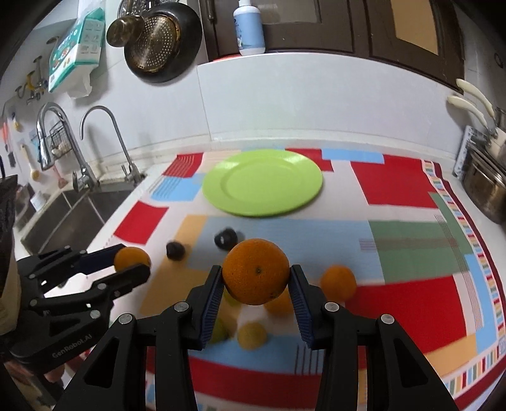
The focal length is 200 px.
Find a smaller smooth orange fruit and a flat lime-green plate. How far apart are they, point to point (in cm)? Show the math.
Smaller smooth orange fruit: pixel (131, 257), depth ≈ 14.8 cm
Flat lime-green plate: pixel (262, 182), depth ≈ 35.7 cm
Gap across the image ≈ 16.0 cm
Depth gap = 35.7 − 14.8 = 20.9 cm
Distance = √(gap across the image² + depth gap²) = √(16.0² + 20.9²) = 26.3 cm
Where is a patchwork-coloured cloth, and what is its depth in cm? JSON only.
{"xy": [395, 187], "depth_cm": 31.4}
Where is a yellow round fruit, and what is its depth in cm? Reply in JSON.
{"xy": [252, 335], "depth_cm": 15.1}
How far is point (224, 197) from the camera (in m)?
0.323
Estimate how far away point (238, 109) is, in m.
0.399
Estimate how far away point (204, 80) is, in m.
0.355
